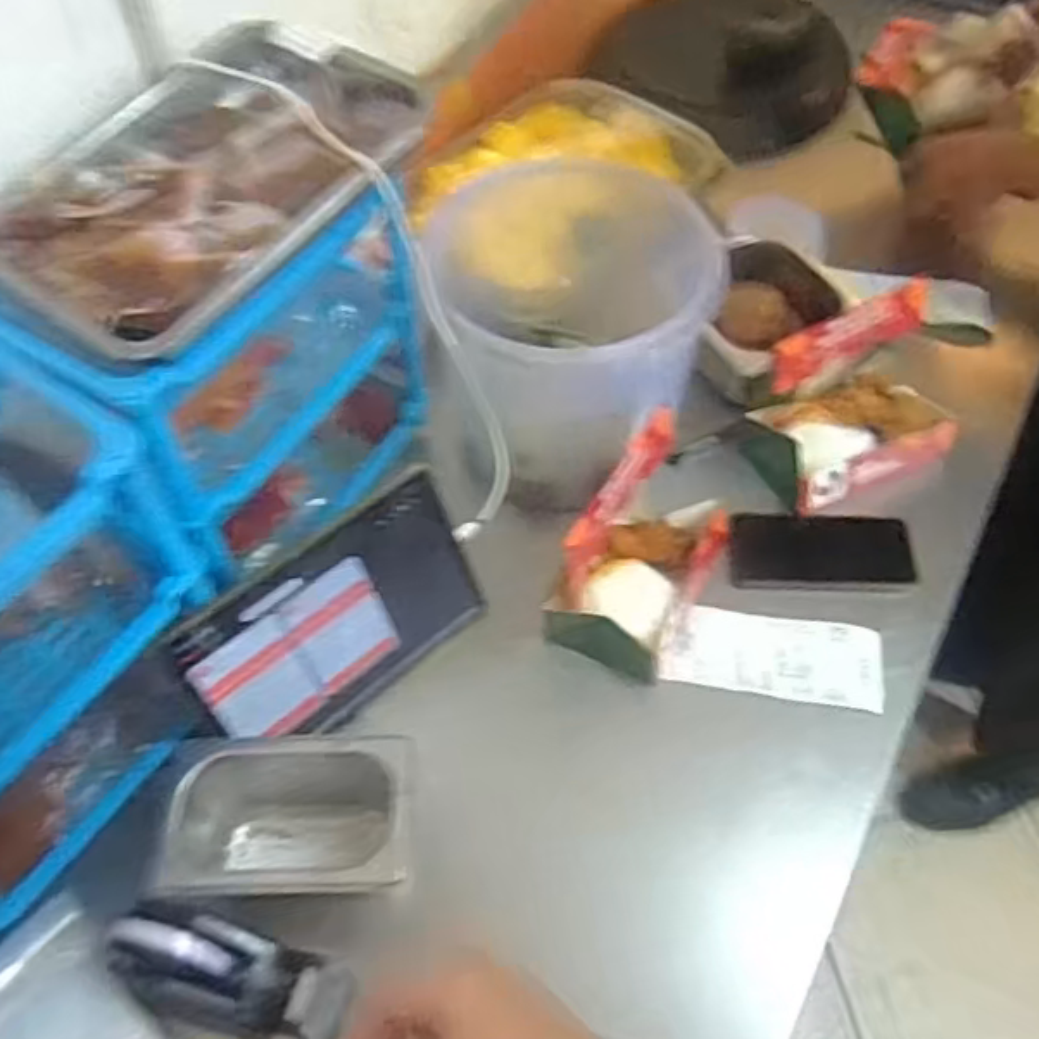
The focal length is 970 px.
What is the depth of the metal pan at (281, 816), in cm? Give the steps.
Edge pixels: (164, 816), (408, 816)
Physical span ≈ 18.3 cm
Span in pixels = 408 − 164 = 244 px
Depth = focal length × physical span ÷ span in pixels = 970 × 18.3 ÷ 244 = 72.8 cm
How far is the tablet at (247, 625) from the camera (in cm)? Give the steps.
Edge pixels: (198, 724), (462, 547)
Physical span ≈ 26.1 cm
Span in pixels = √((462 − 198)² + (724 − 547)²) = 318 px
Depth = focal length × physical span ÷ span in pixels = 970 × 26.1 ÷ 318 = 79.6 cm
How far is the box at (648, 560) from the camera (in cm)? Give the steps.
Edge pixels: (673, 412), (550, 643)
Physical span ≈ 22.6 cm
Span in pixels = √((673 − 550)² + (643 − 412)²) = 262 px
Depth = focal length × physical span ÷ span in pixels = 970 × 22.6 ÷ 262 = 83.7 cm
